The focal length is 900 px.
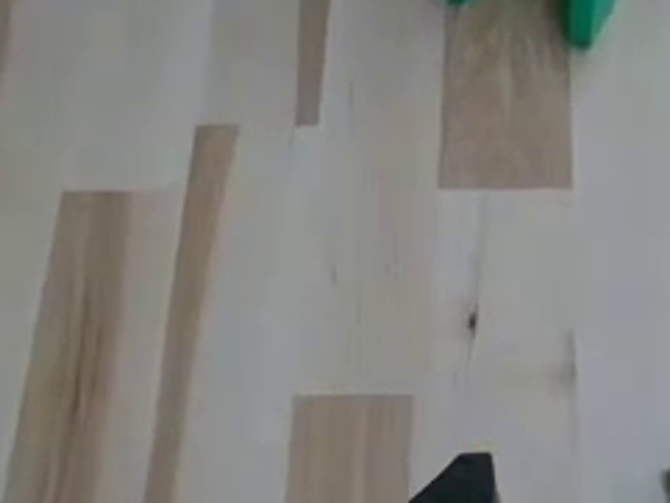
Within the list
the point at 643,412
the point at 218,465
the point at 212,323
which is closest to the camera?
the point at 643,412

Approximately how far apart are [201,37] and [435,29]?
0.284ft

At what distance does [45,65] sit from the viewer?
36.8 cm

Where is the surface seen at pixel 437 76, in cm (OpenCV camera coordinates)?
(3.9, -6.3, 33.5)

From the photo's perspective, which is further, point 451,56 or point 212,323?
point 451,56

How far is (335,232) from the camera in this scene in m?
0.316

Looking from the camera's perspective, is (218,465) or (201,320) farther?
(201,320)

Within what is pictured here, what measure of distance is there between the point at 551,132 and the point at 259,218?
10.6 cm

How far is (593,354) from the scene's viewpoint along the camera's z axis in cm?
27.9

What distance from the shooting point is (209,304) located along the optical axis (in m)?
0.313

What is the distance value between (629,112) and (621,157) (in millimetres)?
19

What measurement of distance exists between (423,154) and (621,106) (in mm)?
73

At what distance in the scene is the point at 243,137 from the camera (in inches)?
13.32

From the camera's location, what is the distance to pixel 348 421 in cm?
28.6

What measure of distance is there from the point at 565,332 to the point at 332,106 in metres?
0.119

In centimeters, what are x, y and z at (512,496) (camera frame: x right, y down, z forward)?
(5.4, 7.4, 26.5)

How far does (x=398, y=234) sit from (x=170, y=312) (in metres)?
0.079

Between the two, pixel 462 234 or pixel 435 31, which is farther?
pixel 435 31

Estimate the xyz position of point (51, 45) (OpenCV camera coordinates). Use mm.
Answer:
(-101, -75, 372)

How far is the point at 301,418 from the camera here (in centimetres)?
28.9

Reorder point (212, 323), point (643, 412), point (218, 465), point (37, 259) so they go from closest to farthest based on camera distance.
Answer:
point (643, 412)
point (218, 465)
point (212, 323)
point (37, 259)

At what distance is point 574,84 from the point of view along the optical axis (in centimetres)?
32.3

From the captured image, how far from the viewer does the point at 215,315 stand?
1.019 feet
